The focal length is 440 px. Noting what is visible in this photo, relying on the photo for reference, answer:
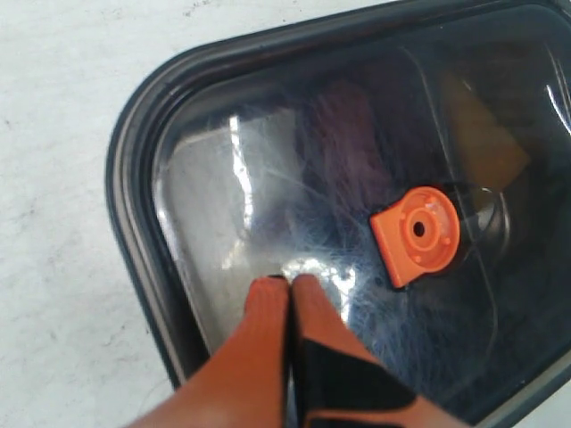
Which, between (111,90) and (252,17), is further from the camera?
(252,17)

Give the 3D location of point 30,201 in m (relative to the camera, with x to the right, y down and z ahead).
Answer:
(-0.084, 0.003, 0.148)

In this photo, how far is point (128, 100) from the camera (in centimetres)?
16.2

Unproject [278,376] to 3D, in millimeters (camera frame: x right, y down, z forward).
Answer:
(-1, 30, 73)

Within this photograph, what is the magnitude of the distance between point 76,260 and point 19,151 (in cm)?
4.1

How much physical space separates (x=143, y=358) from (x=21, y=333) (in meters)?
0.041

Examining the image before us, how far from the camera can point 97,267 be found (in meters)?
0.156

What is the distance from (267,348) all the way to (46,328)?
0.338ft

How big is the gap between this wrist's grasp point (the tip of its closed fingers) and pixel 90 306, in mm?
78

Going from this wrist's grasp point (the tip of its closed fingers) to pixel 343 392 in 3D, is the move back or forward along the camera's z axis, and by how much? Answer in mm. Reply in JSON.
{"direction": "back", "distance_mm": 53}

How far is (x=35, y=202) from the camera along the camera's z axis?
0.148m

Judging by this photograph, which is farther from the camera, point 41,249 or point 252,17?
point 252,17

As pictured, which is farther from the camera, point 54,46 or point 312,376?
point 54,46

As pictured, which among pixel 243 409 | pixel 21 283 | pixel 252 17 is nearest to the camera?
pixel 243 409

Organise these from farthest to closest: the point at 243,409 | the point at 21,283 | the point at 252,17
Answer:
the point at 252,17 → the point at 21,283 → the point at 243,409

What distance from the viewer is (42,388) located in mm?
147

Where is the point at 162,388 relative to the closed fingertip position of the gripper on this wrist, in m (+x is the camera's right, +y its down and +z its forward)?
(-0.047, 0.040, 0.045)

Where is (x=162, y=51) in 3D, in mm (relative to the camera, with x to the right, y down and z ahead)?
(-46, -54, 168)

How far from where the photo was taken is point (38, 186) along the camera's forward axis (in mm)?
149

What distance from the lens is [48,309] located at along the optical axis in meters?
0.149

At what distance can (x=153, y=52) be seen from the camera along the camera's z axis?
16.7 centimetres

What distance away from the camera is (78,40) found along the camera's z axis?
0.510 feet

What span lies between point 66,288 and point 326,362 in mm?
111

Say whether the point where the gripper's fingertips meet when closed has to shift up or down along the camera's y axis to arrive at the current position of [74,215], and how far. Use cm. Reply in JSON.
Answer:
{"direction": "up", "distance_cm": 2.4}

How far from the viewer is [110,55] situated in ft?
0.525

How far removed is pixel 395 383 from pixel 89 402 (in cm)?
12.6
